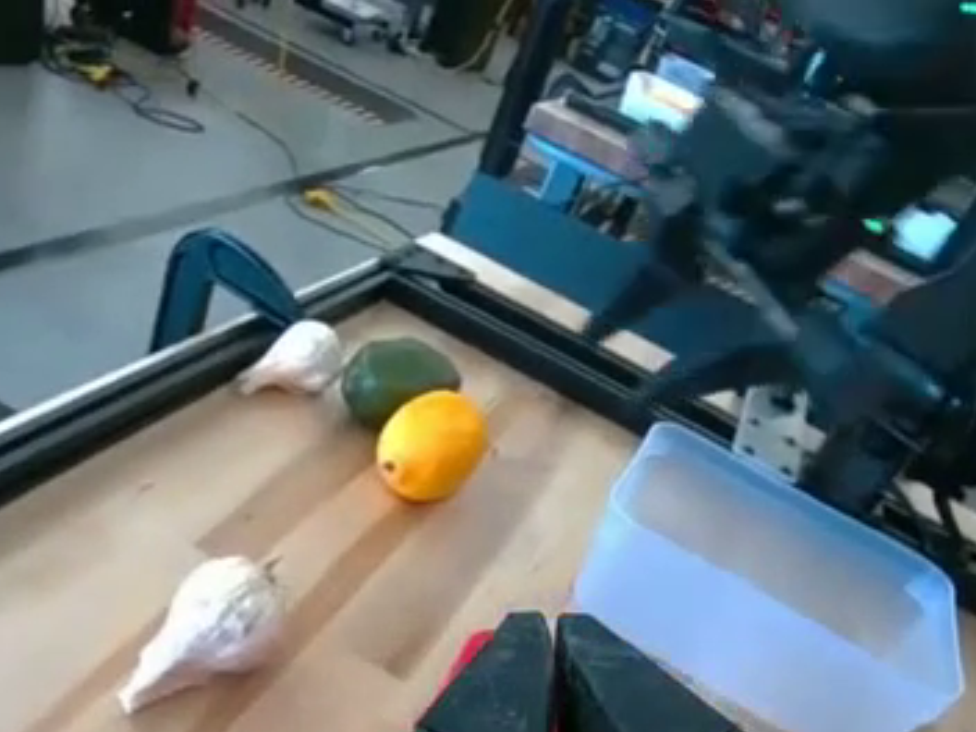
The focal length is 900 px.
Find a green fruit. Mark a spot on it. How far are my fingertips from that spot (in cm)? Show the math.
Where the fingertips would meet: at (560, 661), depth ≈ 11.0 cm
Green fruit: at (400, 370), depth ≈ 51.7 cm
Forward = object depth − fingertip depth = 51.7 − 11.0 = 40.7 cm
Right of the fingertips ≈ -5.4 cm
Down from the fingertips ≈ -9.6 cm
Distance = √(forward² + right² + down²) = √(40.7² + (-5.4)² + (-9.6)²) = 42.2 cm
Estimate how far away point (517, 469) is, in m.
0.553
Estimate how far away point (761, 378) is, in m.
0.405
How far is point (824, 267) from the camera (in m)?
0.396
